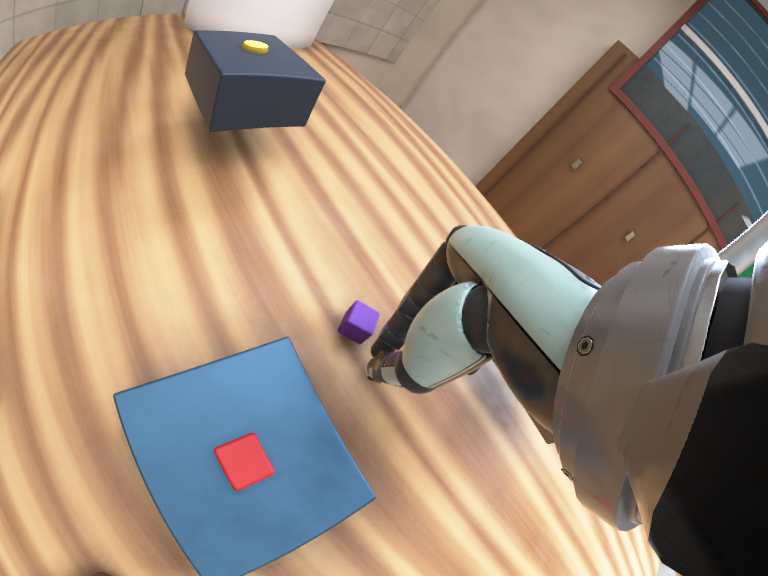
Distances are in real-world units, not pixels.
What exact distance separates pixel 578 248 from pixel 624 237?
0.992ft

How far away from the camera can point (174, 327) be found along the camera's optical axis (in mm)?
145

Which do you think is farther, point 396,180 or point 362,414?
point 396,180

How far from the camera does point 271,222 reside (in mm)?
221

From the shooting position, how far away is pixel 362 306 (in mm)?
200

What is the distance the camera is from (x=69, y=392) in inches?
3.53

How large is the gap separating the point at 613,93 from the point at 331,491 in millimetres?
1915

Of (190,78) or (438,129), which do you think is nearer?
(190,78)

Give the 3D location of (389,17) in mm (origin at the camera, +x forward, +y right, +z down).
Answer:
(1187, 31, -1526)

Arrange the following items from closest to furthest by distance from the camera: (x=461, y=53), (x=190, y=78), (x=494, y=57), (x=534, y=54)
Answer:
(x=190, y=78), (x=534, y=54), (x=494, y=57), (x=461, y=53)

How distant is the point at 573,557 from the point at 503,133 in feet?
6.765

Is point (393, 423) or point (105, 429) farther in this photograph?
point (393, 423)

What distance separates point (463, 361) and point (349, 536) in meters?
0.137

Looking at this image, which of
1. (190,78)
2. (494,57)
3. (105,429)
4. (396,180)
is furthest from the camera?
(494,57)

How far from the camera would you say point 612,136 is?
112.9cm

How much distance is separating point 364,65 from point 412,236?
1.795 meters

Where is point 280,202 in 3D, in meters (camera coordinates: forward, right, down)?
(0.236, -0.088, -0.073)

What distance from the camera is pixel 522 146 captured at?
59.74 inches

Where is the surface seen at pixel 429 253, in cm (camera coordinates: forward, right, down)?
(30.1, 4.7, -3.5)

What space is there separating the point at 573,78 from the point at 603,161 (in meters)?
0.559

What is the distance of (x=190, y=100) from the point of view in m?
0.242

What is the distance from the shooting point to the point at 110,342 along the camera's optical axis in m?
0.118

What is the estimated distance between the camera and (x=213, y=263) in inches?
7.04
